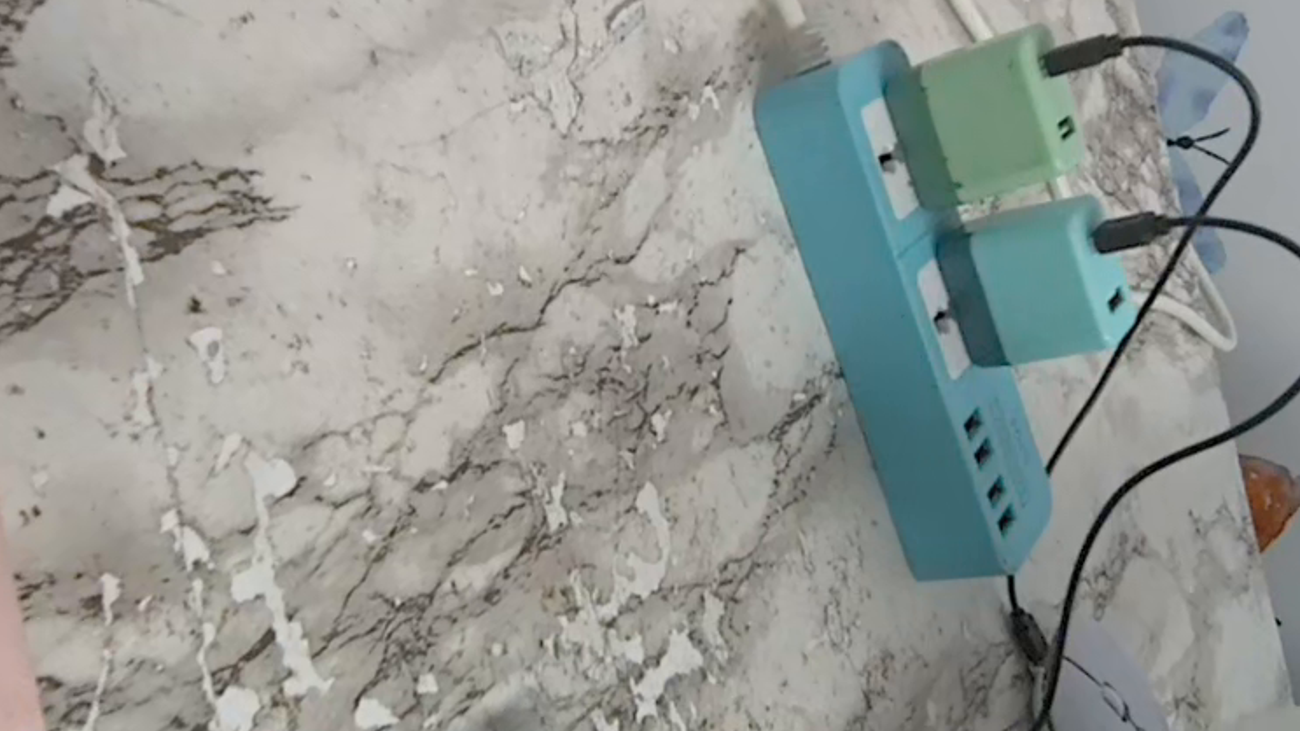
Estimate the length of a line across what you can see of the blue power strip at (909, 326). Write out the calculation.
True size ≈ 15.6 cm
Edge pixels: (824, 69), (992, 575)
Apparent size = √((992 − 824)² + (575 − 69)²) = 533 px
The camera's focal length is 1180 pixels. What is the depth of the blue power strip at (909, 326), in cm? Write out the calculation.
Distance = focal length × true size ÷ apparent size = 1180 × 15.6 ÷ 533 = 34.5 cm
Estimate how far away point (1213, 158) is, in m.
0.701
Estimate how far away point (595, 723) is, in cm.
27.0
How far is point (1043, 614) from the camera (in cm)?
44.4
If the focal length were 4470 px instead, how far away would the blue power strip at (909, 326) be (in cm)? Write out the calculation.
Distance = focal length × true size ÷ apparent size = 4470 × 15.6 ÷ 533 = 130.8 cm
